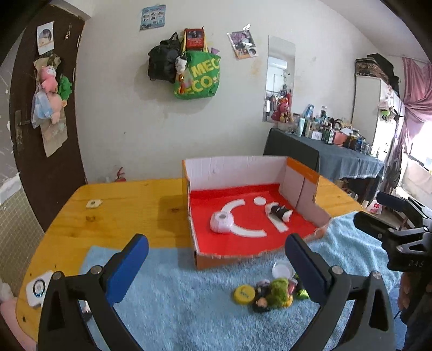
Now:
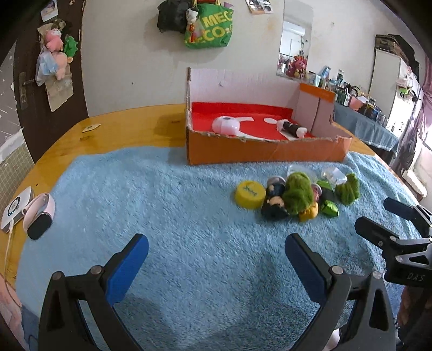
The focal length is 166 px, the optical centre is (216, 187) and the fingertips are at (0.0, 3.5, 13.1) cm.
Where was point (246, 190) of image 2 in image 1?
[241, 294]
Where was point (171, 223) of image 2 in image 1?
[194, 320]
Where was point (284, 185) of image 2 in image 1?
[268, 287]
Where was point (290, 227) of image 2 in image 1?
[272, 312]
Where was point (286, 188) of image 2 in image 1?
[269, 291]
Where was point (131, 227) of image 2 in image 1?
[166, 324]
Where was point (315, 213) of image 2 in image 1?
[290, 303]
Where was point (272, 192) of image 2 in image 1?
[259, 293]
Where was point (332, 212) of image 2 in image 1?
[304, 296]
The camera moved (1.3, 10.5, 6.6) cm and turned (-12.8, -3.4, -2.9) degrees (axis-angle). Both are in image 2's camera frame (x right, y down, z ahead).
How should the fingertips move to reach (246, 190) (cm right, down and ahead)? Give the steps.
Match in image 1: (241, 294)
Lens distortion: too large to triangulate
Estimated depth: about 16.3 cm
Right of the camera = (x - centre x) * depth / focal length = (246 - 216) * 16.3 / 166 = 2.9 cm
Down from the camera = (y - centre y) * depth / focal length = (190 - 187) * 16.3 / 166 = 0.3 cm
From the fingertips = (right, down, depth) - fingertips = (2.9, 0.3, 16.3) - (0.0, 3.5, 13.1) = (2.9, -3.2, 3.2) cm
Would closing now pinch that exact spot? no
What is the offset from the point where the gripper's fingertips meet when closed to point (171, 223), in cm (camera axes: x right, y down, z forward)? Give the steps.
Match in image 1: (194, 320)
Lens distortion: too large to triangulate
Estimated depth: about 14.4 cm
Right of the camera: about -4.0 cm
Down from the camera: about 3.3 cm
From the fingertips = (right, down, depth) - fingertips = (-4.0, 3.3, 14.4) - (0.0, 3.5, 13.1) = (-4.0, -0.2, 1.3) cm
Would closing now pinch that exact spot? maybe
